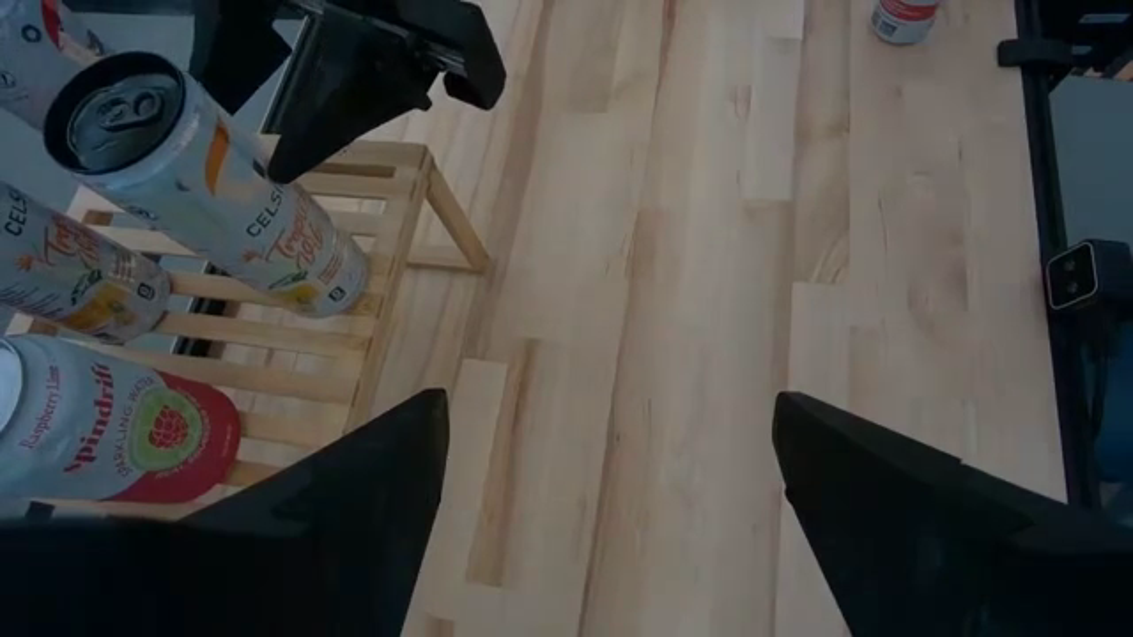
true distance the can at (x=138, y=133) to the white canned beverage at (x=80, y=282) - 5.9 inches
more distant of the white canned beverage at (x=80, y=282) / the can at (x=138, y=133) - the white canned beverage
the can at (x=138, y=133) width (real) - 2.1 inches
